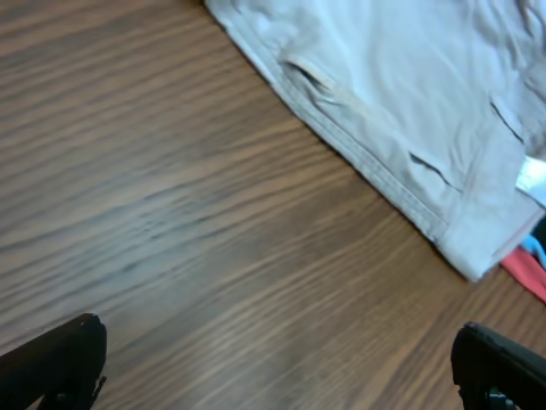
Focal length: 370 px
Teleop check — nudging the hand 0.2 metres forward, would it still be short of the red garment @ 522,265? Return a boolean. false
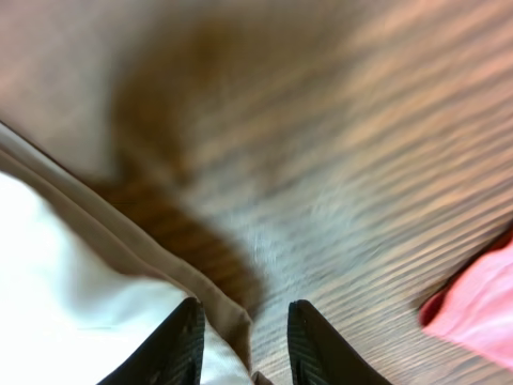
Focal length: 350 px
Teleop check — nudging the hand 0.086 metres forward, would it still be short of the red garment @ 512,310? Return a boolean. false
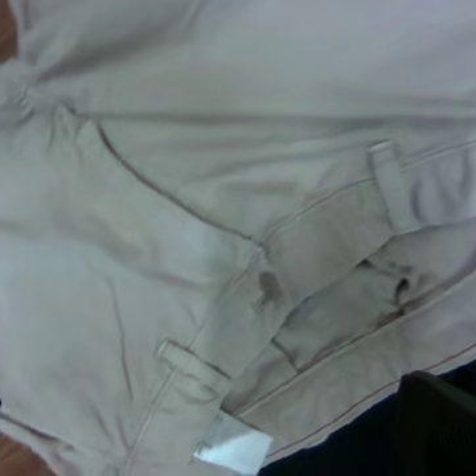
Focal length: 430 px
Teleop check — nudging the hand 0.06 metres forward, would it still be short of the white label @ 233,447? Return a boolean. true
